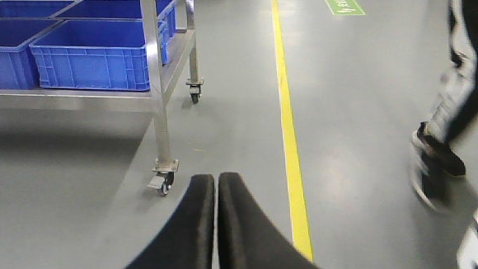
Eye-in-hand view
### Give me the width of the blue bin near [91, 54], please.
0.40 metres.

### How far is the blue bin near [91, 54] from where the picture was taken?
1.40 metres.

